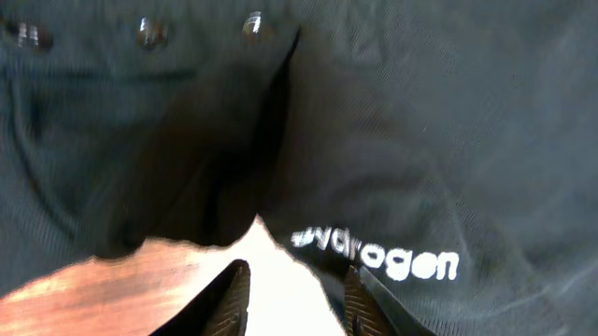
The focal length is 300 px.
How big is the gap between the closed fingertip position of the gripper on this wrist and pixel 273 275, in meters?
0.053

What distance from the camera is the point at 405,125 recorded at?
0.473 ft

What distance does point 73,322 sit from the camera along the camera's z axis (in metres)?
0.130

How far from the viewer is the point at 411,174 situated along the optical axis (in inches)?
5.79

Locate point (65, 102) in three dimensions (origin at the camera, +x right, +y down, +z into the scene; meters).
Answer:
(-0.089, -0.025, 0.114)

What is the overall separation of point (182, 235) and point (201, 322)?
0.080 m

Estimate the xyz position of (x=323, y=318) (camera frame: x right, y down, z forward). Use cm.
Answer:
(1.2, 7.6, 15.3)

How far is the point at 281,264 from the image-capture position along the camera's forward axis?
14.4cm

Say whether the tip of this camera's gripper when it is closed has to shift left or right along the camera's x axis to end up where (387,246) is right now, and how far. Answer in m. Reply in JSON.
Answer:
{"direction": "right", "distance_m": 0.043}

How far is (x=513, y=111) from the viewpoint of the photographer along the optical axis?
0.153 metres

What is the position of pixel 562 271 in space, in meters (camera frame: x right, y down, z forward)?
(0.151, 0.059, 0.174)

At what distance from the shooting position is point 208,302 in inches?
2.56

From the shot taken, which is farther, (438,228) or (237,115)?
(438,228)

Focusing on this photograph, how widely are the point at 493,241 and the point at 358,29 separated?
5.18 inches

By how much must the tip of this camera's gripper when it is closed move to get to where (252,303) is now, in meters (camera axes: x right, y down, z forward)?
(-0.022, 0.031, 0.049)

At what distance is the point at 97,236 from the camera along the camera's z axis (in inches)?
4.73

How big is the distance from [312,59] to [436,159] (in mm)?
78

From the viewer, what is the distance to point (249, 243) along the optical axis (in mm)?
140

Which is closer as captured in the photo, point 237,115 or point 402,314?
point 402,314

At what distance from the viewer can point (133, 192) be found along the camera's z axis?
0.121 m

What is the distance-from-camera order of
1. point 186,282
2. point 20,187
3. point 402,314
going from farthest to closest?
1. point 186,282
2. point 20,187
3. point 402,314

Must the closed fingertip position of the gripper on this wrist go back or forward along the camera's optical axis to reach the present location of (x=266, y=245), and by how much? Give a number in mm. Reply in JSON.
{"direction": "forward", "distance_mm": 46}

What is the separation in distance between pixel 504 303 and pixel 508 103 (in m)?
0.110

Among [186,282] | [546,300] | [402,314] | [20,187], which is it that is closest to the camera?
[402,314]

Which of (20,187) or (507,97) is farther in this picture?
(507,97)

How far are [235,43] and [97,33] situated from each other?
0.051 m

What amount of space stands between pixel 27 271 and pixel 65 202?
33 mm
